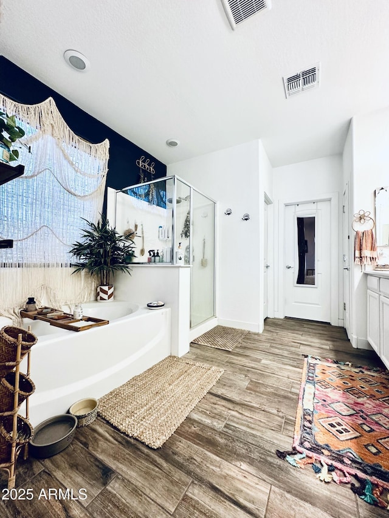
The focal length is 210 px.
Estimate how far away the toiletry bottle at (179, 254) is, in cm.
247.7
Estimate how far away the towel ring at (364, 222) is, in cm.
251.6
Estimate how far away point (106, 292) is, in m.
2.600
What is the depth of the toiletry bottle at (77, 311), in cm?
172.4
